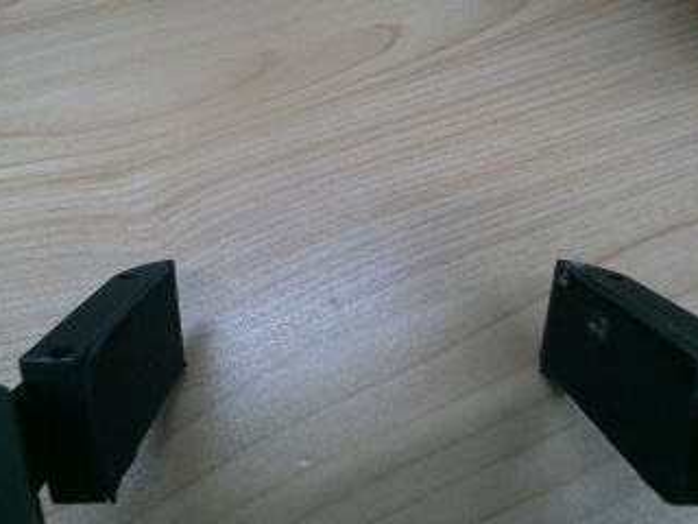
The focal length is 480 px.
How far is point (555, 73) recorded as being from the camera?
0.15 m

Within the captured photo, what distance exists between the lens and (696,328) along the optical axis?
6.7 cm

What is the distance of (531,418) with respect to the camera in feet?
0.32

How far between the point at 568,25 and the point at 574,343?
125 millimetres

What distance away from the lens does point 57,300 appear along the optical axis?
104 millimetres

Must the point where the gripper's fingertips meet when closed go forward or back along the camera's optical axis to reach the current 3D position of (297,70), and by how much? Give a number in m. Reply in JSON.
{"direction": "forward", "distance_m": 0.031}

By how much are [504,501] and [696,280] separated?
0.07 metres

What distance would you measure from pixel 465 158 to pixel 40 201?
11.3 cm

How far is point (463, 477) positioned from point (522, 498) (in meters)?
0.01

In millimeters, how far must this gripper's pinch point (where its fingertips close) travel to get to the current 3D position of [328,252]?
12

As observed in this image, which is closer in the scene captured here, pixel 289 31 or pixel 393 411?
pixel 393 411

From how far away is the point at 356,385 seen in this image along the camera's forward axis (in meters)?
0.10

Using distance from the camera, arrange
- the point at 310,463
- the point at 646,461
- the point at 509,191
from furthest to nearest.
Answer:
the point at 509,191 > the point at 310,463 > the point at 646,461

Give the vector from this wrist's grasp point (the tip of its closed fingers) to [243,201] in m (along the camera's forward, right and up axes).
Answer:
(0.007, -0.029, 0.023)

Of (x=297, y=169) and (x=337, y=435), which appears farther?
(x=297, y=169)

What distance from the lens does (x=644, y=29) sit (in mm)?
162

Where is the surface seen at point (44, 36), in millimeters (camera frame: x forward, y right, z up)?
(148, -100, 74)

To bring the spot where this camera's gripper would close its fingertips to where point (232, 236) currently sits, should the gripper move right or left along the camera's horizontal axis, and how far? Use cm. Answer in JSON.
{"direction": "left", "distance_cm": 3.0}

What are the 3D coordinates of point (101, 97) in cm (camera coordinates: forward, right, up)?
(13.6, -7.4, 4.9)

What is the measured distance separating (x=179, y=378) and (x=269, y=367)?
19 millimetres

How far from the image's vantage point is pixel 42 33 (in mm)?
148

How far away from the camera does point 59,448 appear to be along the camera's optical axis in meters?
0.06

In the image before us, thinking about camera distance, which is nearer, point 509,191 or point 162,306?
point 162,306

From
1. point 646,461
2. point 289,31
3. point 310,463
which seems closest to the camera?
point 646,461

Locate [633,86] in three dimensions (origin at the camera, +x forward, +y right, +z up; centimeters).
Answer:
(14.8, 8.5, 5.3)

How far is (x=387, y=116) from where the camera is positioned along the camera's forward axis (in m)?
0.14

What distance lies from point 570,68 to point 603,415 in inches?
4.52
